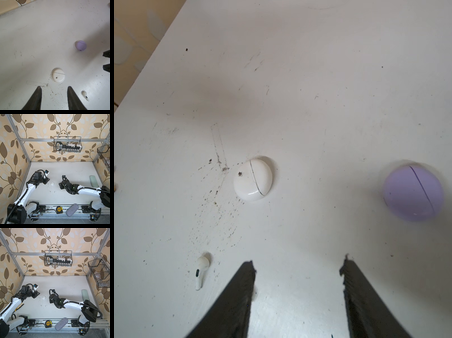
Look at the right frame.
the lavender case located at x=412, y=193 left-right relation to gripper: right
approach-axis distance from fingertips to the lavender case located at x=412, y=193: 8.1 cm
